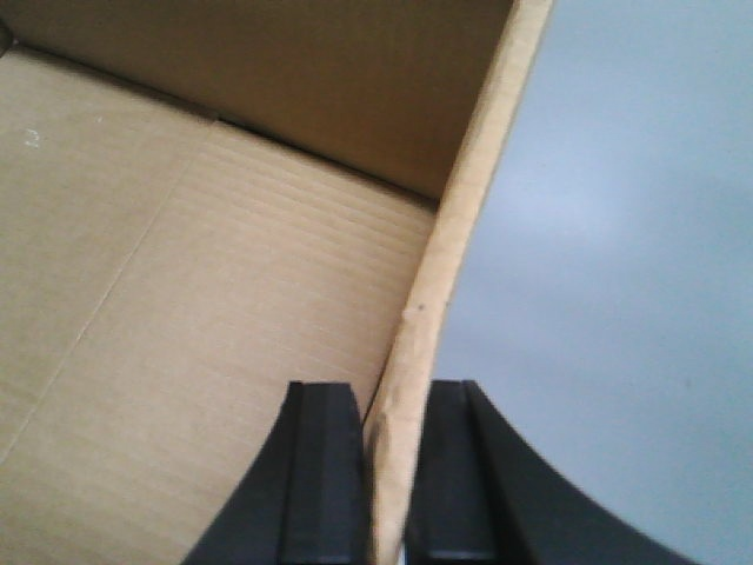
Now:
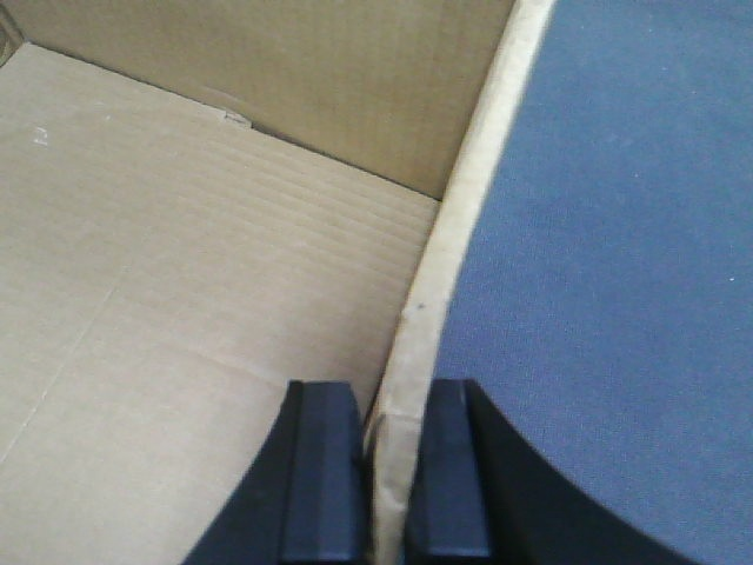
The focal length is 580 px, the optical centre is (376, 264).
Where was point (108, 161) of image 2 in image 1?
[103, 166]
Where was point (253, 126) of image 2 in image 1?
[246, 127]
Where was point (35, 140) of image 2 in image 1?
[27, 142]
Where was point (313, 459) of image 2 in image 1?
on the gripper
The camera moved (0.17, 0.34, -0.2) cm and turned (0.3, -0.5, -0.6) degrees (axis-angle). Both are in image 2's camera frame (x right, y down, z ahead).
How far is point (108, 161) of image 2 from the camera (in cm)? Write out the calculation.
Same point in image 1: (103, 166)
Lens distortion: small
Corrected for the turn = (103, 166) rotated by (-0.3, 0.5, 0.6) degrees = (110, 167)
Shift in y = 167 - 161 = 6 px, too small to triangulate
Depth by eye ≈ 32.2 cm
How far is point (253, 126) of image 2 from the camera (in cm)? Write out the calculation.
Same point in image 1: (246, 127)
Lens distortion: small
Corrected for the turn = (246, 127) rotated by (-0.3, 0.5, 0.6) degrees = (253, 129)
Shift in y = 129 - 126 = 3 px, too small to triangulate
Depth by eye ≈ 33.3 cm
